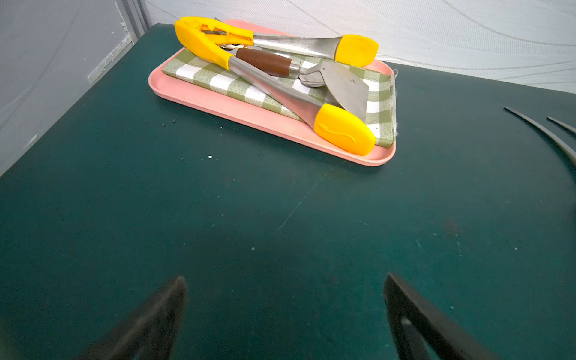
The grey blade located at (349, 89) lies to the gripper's right.
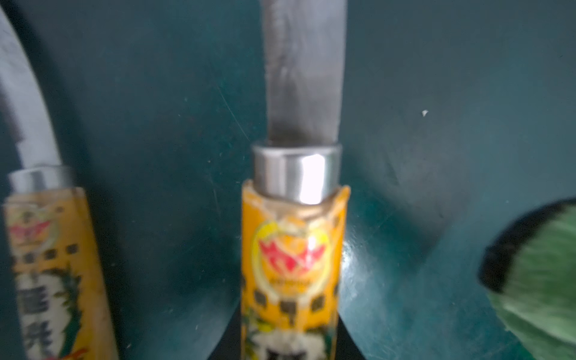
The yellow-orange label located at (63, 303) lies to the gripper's left.
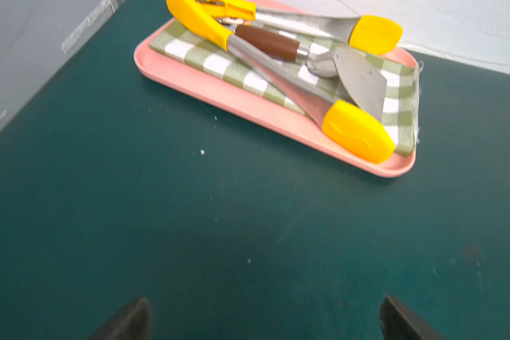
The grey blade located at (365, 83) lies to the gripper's right.
